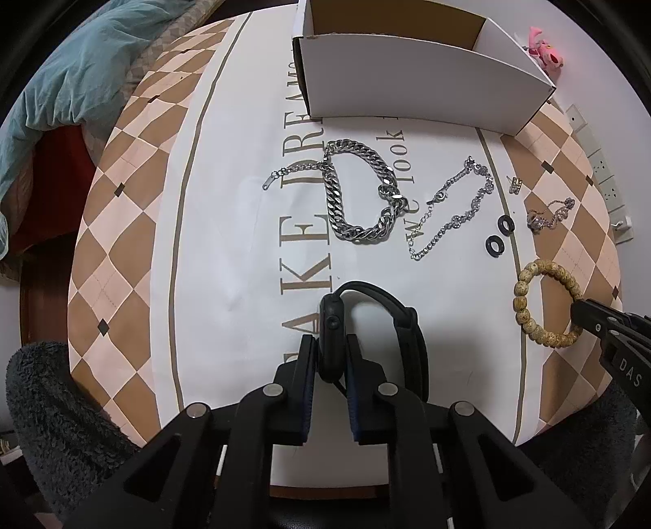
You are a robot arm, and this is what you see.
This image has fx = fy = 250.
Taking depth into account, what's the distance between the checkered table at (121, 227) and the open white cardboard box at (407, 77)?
About 23.3 cm.
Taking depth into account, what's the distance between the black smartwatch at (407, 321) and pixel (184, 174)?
About 17.9 cm.
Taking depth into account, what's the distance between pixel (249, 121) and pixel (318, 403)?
About 19.8 cm.
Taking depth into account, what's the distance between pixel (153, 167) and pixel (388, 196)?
About 18.7 cm.
